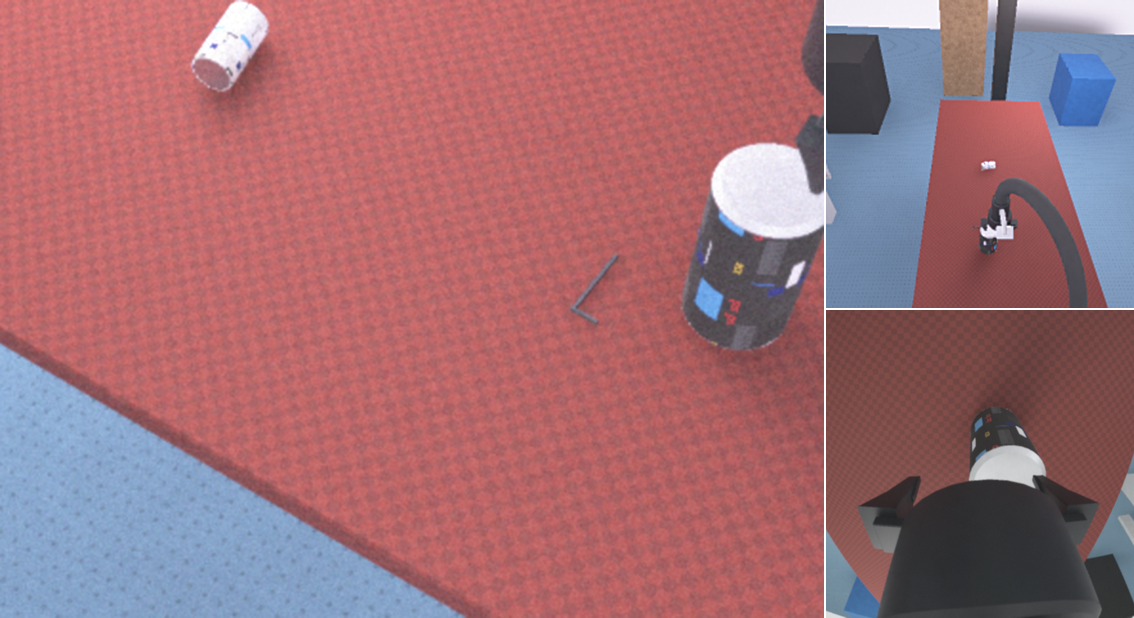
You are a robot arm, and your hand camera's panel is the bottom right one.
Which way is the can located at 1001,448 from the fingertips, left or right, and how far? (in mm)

20 millimeters to the right

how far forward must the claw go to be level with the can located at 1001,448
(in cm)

2.8 centimeters

